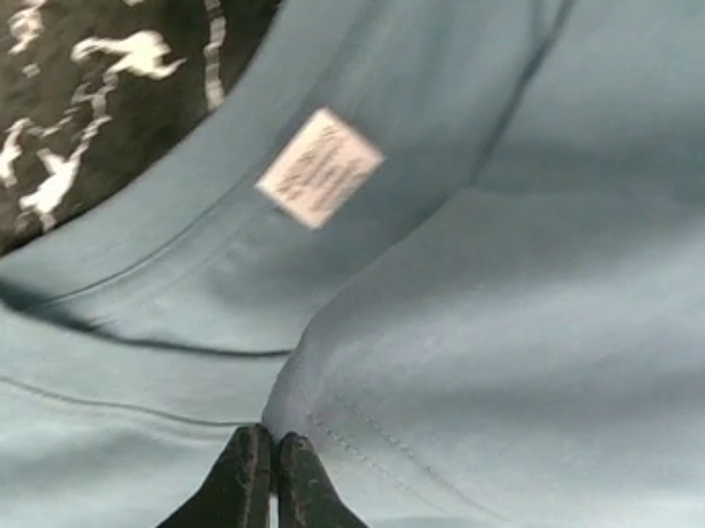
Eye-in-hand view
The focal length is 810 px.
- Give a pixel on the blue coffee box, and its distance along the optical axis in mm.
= not in frame
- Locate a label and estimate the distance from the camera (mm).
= [320, 168], 205 mm
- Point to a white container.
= white container not visible
